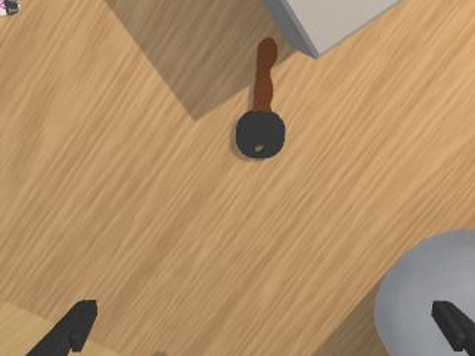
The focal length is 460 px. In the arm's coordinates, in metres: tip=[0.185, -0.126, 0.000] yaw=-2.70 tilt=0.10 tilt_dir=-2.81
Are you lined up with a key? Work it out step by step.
Key: at (261, 114)
Spot straight below the gripper: (235, 186)
Gap right in the picture ≈ 0.011 m
Gap up in the picture ≈ 0.035 m
Picture right, in the arm's axes = (cos(yaw), sin(yaw)) = (cos(-2.70), sin(-2.70)) = (-0.904, -0.427)
Picture up, in the arm's axes = (-sin(yaw), cos(yaw)) = (0.427, -0.904)
Move = gap right × picture right + gap up × picture up = 0.011 × (-0.904, -0.427) + 0.035 × (0.427, -0.904) = (0.005, -0.036) m
Target = tip + move = (0.185, -0.126) + (0.005, -0.036) = (0.190, -0.162) m
Length of the move = √(0.005² + (-0.036)²) = 0.036 m
Lined up (within 0.02 m)? 0.036 ≥ 0.02, so no
